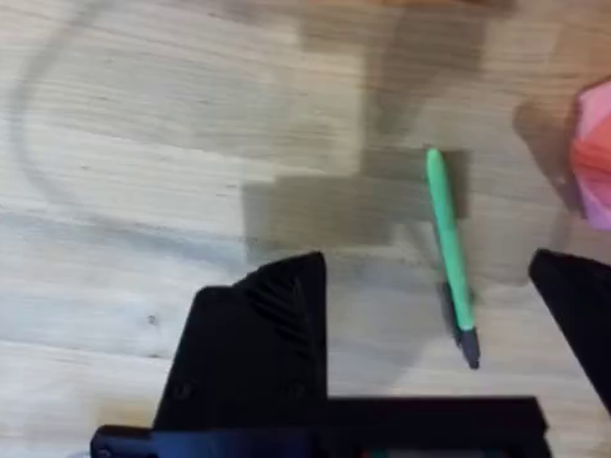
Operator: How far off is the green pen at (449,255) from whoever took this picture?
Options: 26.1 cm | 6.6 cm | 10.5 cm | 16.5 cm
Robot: 26.1 cm
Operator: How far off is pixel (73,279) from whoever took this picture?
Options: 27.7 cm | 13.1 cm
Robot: 27.7 cm
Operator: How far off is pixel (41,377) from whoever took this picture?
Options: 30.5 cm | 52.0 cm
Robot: 30.5 cm
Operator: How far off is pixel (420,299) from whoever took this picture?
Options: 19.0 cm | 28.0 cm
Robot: 28.0 cm
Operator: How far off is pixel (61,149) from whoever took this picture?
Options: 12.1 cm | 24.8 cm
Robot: 24.8 cm
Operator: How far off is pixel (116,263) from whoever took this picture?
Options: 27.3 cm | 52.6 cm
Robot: 27.3 cm
